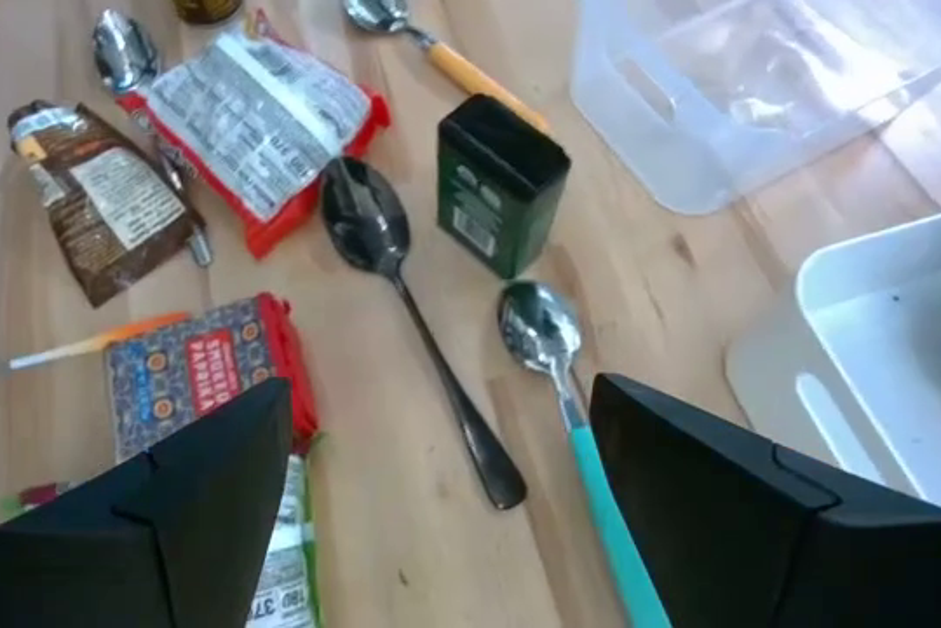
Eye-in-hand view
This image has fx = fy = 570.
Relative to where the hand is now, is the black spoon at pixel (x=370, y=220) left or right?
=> left
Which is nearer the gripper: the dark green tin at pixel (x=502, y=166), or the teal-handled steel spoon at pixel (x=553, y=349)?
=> the dark green tin
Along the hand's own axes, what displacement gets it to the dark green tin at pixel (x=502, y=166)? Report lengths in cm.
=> right by 3.2 centimetres, up by 2.9 centimetres and forward by 15.2 centimetres
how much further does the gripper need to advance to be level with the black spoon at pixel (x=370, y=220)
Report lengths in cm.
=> 21.0 centimetres
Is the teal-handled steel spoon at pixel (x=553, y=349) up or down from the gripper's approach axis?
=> down
